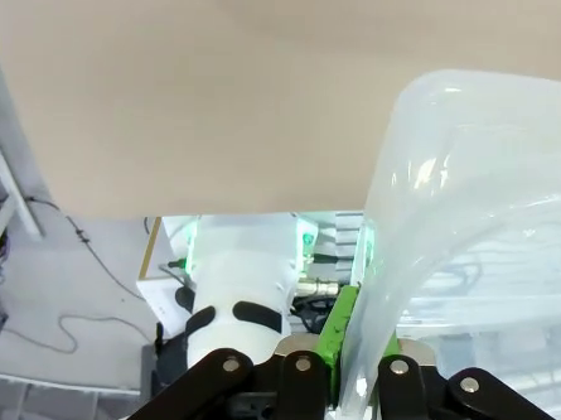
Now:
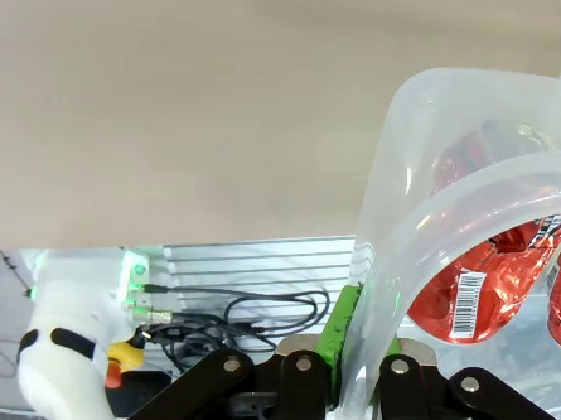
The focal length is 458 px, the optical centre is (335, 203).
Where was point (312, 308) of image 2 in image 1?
[461, 280]
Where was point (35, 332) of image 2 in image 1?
[212, 308]
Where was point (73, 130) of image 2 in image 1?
[336, 76]
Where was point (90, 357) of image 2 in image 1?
[280, 333]
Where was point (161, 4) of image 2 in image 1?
out of view
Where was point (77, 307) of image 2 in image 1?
[259, 278]
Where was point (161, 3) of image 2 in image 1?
out of view
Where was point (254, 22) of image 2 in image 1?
out of view
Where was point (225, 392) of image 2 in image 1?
on the gripper
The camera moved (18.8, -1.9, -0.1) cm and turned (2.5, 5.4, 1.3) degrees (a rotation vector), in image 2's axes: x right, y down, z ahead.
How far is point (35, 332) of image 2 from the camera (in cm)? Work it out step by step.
Match in image 1: (212, 308)
Lens distortion: too large to triangulate
Estimated depth ≈ 44.3 cm
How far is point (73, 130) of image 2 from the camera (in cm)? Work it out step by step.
Match in image 1: (336, 76)
Lens distortion: too large to triangulate
Estimated depth ≈ 33.9 cm
